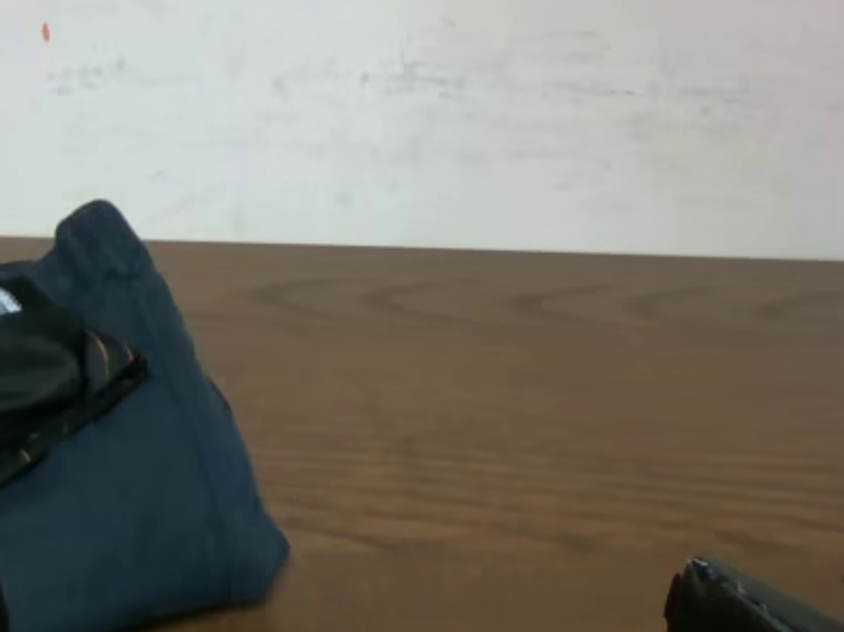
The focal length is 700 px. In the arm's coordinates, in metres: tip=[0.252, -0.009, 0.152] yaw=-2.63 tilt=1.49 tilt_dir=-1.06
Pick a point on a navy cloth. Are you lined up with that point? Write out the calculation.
Navy cloth: at (126, 540)
Going straight down, the gripper lands: below the picture
Offset right in the picture ≈ -0.070 m
Offset up in the picture ≈ 0.118 m
Picture right, in the arm's axes = (cos(yaw), sin(yaw)) = (cos(-2.63), sin(-2.63)) = (-0.872, -0.490)
Picture up, in the arm's axes = (-sin(yaw), cos(yaw)) = (0.490, -0.872)
Move = offset right · picture right + offset up · picture up = -0.070 · (-0.872, -0.490) + 0.118 · (0.490, -0.872) = (0.119, -0.069) m
Target = tip + move = (0.252, -0.009) + (0.119, -0.069) = (0.371, -0.078) m
Distance to move = √(0.119² + (-0.069)²) = 0.138 m
Lined up (within 0.02 m)? 0.138 ≥ 0.02, so no
